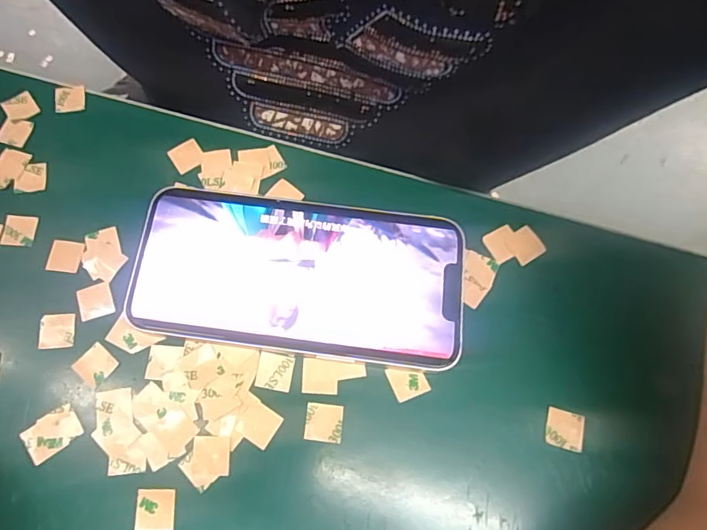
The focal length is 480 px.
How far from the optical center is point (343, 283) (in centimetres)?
21.5

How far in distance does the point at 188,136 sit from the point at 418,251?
0.13 metres

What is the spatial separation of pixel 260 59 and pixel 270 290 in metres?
0.12

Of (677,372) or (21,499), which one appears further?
(677,372)

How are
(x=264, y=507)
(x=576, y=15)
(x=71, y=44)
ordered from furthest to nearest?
1. (x=71, y=44)
2. (x=264, y=507)
3. (x=576, y=15)

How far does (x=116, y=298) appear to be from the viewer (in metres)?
0.21

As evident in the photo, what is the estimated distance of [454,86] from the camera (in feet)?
0.71

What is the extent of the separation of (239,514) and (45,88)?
23.2 centimetres

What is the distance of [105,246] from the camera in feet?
0.71

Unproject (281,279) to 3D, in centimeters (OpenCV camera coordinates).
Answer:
(-3.3, 0.7, 21.3)

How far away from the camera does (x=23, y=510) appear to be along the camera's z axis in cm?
17.5

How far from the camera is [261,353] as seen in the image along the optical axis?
0.677 feet

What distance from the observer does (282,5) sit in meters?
0.20

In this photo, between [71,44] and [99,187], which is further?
[71,44]

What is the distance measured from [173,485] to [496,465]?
0.13 m

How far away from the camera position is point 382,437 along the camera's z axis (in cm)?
20.2

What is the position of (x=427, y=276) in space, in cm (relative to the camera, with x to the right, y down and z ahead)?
(3.2, 0.5, 22.0)

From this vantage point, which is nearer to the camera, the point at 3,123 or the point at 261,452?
the point at 261,452

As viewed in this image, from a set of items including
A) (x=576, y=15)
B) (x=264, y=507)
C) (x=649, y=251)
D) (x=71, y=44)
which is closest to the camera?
(x=576, y=15)

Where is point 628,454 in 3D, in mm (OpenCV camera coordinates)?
(108, 76, 204)

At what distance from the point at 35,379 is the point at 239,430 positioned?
9.1cm

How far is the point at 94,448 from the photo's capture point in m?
0.19

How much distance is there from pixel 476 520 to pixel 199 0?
24.4cm
